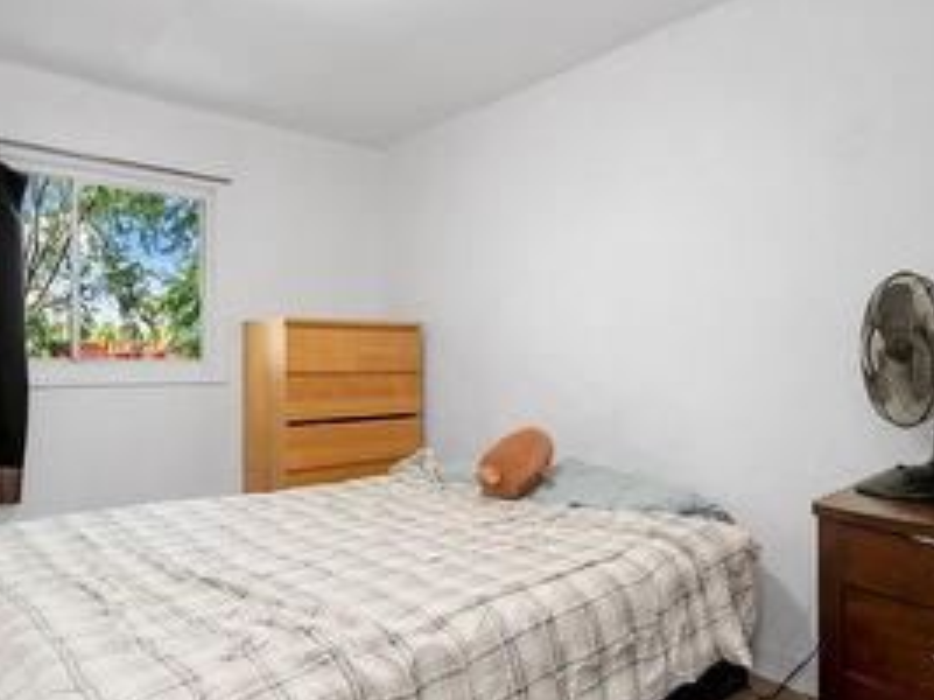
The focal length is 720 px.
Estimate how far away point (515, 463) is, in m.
2.734
